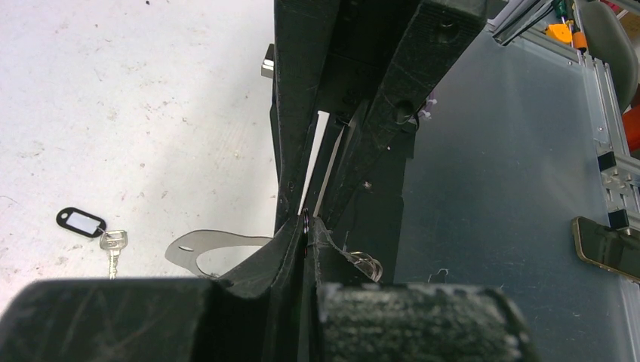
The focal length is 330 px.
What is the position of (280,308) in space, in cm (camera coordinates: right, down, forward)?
(-0.8, 2.6, 7.0)

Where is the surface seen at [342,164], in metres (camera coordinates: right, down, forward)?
(0.011, -0.009, 0.143)

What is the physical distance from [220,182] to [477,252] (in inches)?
14.06

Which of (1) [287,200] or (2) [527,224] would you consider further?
(2) [527,224]

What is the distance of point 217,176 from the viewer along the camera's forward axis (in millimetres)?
395

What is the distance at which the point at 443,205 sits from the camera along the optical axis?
46.6cm

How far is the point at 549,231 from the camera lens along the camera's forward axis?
501 mm

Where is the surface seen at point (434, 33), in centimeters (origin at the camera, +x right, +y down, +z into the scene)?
(3.8, -4.9, 10.6)

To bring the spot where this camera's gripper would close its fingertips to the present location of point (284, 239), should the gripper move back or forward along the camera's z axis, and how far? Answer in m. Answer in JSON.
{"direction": "back", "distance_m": 0.039}

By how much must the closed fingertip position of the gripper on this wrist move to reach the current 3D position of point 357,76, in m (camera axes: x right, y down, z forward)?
(0.021, -0.061, -0.018)

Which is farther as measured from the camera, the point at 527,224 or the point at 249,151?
the point at 527,224

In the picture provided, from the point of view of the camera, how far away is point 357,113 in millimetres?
137

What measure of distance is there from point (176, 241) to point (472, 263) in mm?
377

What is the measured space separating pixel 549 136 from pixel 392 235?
399 mm

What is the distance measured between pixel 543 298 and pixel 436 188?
0.687ft

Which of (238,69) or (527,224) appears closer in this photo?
(238,69)

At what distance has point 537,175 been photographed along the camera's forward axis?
542 millimetres

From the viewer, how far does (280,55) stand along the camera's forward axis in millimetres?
117

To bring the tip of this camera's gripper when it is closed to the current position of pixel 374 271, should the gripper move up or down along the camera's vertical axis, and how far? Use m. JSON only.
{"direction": "down", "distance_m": 0.087}

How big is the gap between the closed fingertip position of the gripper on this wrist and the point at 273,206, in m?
0.255

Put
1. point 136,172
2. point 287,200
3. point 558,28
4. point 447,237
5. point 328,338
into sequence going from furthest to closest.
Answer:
point 558,28, point 447,237, point 136,172, point 287,200, point 328,338

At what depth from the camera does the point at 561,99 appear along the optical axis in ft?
2.121

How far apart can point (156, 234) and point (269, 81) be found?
0.846ft

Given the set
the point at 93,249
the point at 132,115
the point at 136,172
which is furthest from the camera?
the point at 132,115

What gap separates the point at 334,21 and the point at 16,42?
0.485 meters

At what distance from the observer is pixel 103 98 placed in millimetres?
395

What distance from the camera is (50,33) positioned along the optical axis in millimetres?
410
